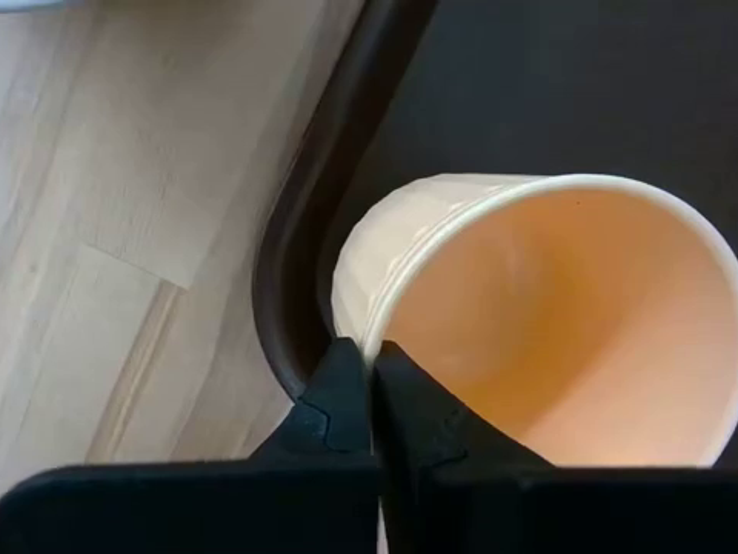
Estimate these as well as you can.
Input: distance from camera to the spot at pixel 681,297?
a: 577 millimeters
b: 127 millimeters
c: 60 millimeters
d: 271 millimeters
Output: b
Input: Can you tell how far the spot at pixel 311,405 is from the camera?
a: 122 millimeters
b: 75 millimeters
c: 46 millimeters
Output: b
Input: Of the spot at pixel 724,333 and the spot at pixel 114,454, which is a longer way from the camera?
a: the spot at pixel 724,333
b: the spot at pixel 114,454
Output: b
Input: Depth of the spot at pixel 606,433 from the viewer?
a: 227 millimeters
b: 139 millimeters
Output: b
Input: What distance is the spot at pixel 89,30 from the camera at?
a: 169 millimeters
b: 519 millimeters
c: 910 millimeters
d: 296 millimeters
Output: a
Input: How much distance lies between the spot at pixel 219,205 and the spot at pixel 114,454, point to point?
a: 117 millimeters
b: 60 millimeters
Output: a
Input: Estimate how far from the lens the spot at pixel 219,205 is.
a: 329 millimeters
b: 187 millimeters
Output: b
